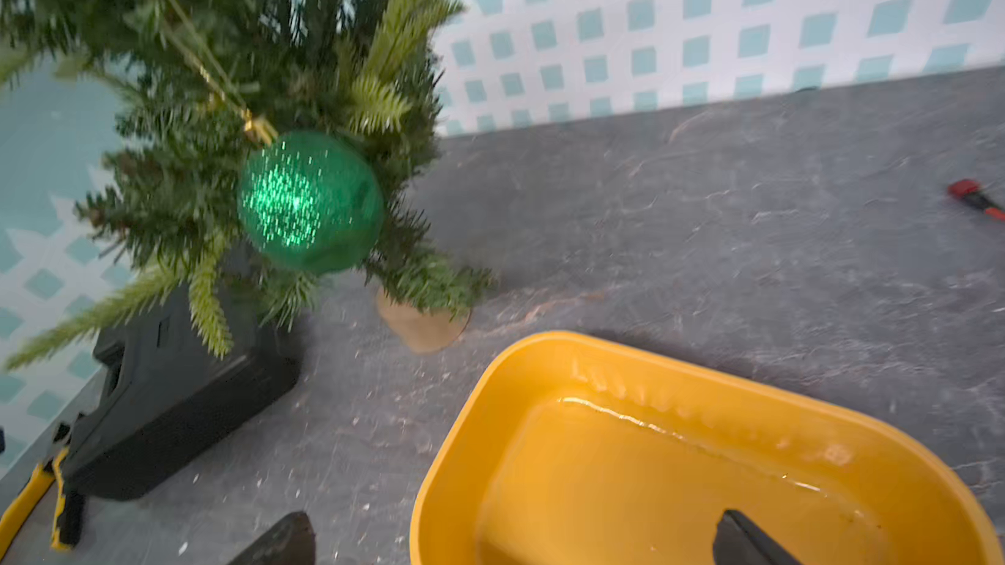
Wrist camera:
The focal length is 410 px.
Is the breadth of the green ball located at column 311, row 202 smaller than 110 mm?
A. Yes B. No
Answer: A
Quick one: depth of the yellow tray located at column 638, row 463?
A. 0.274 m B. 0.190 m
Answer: A
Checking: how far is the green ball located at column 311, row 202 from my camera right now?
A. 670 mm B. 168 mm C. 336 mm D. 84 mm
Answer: B
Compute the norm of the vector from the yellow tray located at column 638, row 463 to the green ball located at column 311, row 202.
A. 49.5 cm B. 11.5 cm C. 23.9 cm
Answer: C
